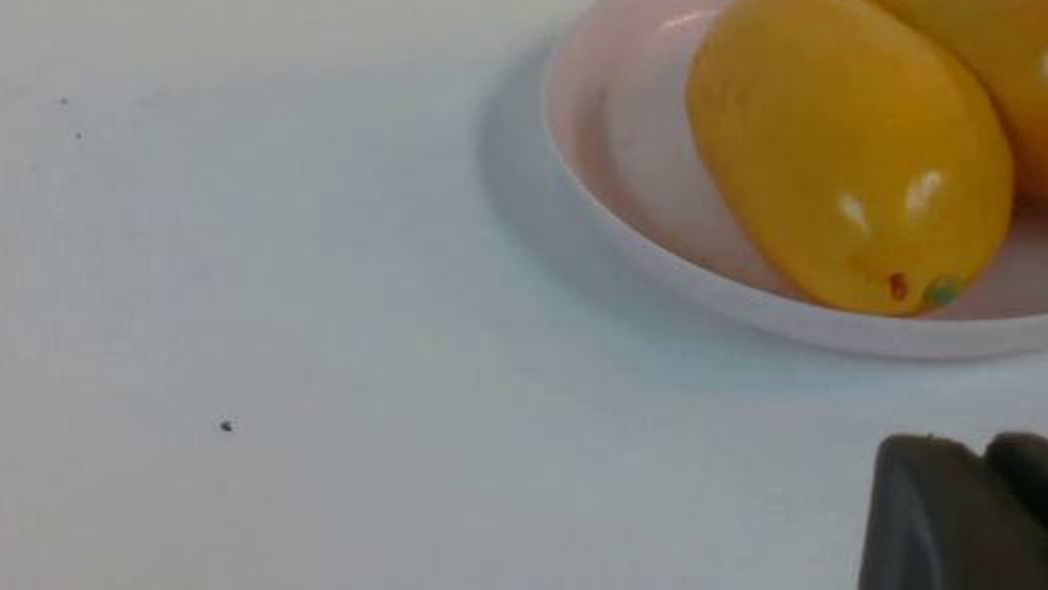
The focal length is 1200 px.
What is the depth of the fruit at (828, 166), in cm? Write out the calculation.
Physical span ≈ 6.1 cm
Opposite edges: (754, 241), (944, 51)
Apparent span = √((944 − 754)² + (241 − 51)²) = 269 px
Depth = focal length × physical span / apparent span = 1200 × 6.1 / 269 = 27.2 cm
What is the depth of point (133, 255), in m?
0.319
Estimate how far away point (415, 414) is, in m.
0.277
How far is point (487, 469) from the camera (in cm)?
26.5
